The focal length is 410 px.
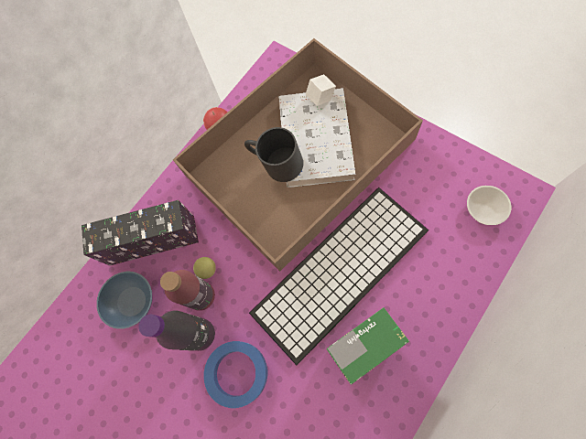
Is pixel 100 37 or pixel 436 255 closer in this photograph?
pixel 436 255

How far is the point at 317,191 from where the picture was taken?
85.4 cm

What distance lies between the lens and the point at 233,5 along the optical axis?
1.936m

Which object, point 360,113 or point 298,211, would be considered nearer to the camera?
point 298,211

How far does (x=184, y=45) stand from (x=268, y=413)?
1.053 meters

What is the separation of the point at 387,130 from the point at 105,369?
2.422ft

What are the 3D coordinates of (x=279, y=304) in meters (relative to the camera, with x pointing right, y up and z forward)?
(-0.025, -0.159, 0.773)

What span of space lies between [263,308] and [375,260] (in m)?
0.231

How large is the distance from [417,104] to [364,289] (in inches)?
45.53

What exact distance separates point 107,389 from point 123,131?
757 mm

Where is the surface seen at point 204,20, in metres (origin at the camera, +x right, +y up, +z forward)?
(-0.411, 0.927, 1.923)

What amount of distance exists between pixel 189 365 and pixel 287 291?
0.228 metres

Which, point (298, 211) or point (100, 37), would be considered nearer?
point (298, 211)

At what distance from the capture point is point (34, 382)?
0.782m

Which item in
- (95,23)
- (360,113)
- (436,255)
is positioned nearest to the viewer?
(436,255)

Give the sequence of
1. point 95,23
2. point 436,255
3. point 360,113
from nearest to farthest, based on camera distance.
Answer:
point 436,255 → point 360,113 → point 95,23

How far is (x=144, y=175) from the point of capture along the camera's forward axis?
4.689 feet

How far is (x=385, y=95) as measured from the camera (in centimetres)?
83.4

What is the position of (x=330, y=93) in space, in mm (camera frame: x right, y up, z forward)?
(79, 263, 864)

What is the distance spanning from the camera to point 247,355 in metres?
0.742

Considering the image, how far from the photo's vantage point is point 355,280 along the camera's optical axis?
30.53 inches

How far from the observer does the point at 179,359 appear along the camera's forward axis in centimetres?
77.3

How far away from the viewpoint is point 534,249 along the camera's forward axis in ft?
2.317
